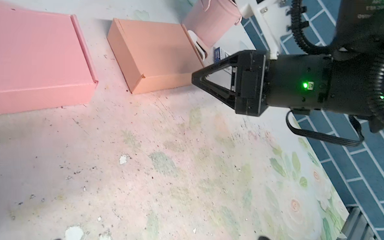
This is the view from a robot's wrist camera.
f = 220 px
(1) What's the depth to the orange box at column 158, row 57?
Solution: 0.352 m
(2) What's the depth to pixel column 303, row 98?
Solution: 0.254 m
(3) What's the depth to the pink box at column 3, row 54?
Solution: 0.200 m
